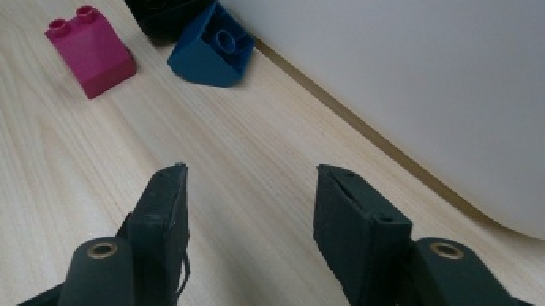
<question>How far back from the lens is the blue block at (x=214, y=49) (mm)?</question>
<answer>180 millimeters</answer>
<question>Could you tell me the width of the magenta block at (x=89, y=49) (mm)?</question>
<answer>30 millimeters</answer>
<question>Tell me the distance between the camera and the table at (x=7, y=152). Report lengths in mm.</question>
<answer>179 millimeters</answer>
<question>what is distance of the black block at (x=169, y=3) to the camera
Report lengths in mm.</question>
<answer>201 millimeters</answer>
